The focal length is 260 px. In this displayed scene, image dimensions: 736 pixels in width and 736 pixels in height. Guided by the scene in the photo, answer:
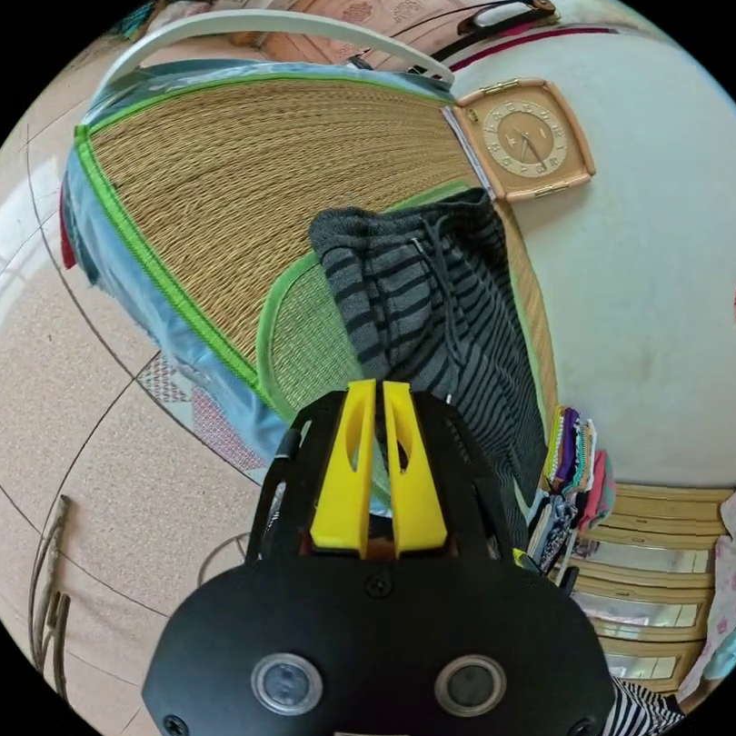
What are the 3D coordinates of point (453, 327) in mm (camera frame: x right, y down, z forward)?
(133, -65, 383)

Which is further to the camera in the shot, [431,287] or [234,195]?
[431,287]

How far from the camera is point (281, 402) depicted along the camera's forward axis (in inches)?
8.46

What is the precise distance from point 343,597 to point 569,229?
1062 millimetres

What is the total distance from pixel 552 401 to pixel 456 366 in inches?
38.77

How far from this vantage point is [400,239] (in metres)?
0.314

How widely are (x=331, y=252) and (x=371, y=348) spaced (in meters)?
0.106

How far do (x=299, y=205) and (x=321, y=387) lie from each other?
193 mm

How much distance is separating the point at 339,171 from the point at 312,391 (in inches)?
10.83

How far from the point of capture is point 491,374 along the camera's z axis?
456mm

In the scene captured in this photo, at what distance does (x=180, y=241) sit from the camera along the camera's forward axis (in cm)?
16.2

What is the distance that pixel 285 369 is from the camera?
0.220 meters

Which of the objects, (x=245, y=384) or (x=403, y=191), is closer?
(x=245, y=384)

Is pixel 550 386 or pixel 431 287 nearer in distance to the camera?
pixel 431 287

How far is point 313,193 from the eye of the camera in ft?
0.816

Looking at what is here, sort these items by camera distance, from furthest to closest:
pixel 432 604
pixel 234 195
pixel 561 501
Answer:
pixel 561 501
pixel 234 195
pixel 432 604

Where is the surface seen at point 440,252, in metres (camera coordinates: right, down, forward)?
(0.106, -0.175, 0.354)

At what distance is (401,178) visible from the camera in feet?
1.163

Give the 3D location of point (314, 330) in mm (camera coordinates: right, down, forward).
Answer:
(-51, -37, 243)

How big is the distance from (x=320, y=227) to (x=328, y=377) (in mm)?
156

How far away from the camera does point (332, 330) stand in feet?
0.841

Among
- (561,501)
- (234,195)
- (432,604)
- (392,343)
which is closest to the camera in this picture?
(432,604)

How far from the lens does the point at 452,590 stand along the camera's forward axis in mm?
40
